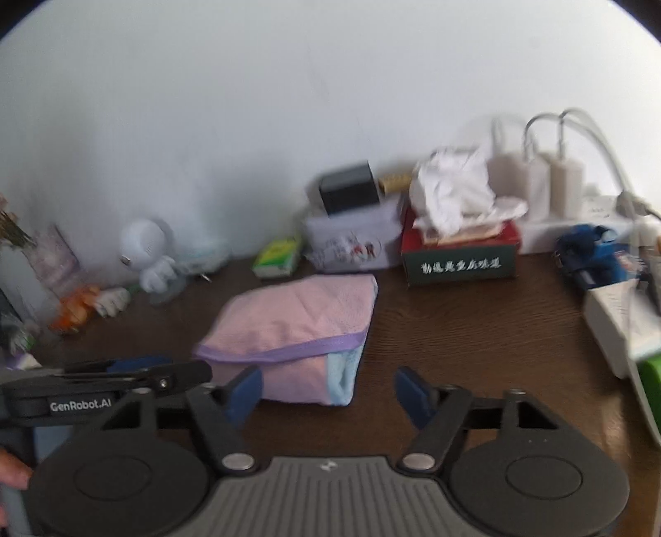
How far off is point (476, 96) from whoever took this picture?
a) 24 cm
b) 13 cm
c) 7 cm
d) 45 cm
a) 24 cm
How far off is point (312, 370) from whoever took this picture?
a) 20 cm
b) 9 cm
a) 20 cm
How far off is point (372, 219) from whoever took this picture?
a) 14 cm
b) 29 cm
b) 29 cm
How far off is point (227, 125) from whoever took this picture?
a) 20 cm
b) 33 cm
b) 33 cm
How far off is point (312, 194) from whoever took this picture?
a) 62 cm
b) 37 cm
b) 37 cm
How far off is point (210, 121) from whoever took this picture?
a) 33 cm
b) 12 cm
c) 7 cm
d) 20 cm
a) 33 cm
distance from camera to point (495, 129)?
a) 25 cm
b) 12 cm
a) 25 cm
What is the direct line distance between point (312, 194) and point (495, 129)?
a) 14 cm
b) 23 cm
b) 23 cm
